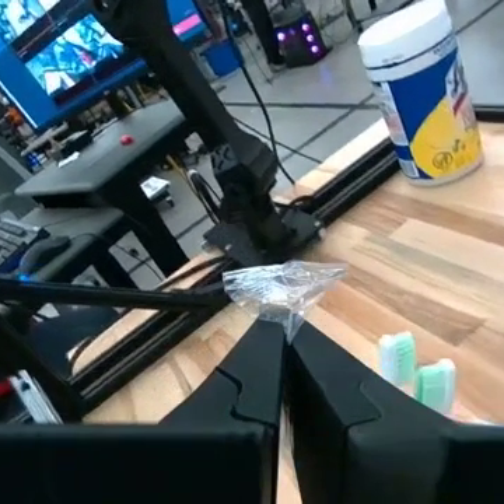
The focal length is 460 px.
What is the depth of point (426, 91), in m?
0.546
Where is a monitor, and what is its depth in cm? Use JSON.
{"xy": [51, 58], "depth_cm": 114.6}
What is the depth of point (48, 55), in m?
1.140
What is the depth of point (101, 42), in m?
1.053
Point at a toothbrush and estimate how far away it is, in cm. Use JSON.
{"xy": [396, 345], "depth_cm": 21.0}
